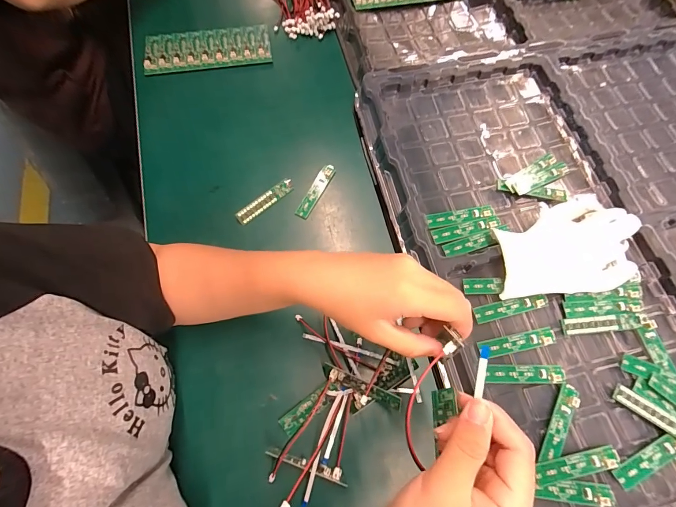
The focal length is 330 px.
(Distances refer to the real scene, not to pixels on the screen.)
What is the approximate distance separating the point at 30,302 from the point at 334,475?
0.935 feet

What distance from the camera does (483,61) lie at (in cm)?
45.9

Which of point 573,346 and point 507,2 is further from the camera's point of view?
point 507,2

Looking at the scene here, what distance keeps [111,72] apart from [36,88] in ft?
0.439

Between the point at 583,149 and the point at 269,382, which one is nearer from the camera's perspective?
the point at 269,382

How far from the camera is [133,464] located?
9.26 inches

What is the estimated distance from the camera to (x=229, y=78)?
0.517 meters

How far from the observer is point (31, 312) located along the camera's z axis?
20.6 centimetres

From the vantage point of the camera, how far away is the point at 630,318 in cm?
35.5

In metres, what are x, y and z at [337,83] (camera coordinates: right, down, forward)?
(-0.001, -0.262, 0.509)

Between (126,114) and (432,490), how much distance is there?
0.789m

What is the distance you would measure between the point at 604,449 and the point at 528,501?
0.707 ft

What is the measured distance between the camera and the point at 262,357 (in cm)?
37.9

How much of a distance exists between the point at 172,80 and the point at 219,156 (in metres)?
0.165

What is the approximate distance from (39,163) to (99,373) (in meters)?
0.969

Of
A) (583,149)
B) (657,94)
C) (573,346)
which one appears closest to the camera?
(573,346)

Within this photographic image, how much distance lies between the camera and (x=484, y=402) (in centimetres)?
19.3

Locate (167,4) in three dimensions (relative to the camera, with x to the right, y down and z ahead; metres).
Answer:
(-0.303, -0.442, 0.588)

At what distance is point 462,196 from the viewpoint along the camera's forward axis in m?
0.418

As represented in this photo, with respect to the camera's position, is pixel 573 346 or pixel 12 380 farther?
pixel 573 346

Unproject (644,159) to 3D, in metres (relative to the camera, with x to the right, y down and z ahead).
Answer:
(0.408, -0.125, 0.441)

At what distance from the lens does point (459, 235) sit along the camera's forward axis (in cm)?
38.9

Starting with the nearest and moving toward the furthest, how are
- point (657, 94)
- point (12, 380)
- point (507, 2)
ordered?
point (12, 380), point (657, 94), point (507, 2)
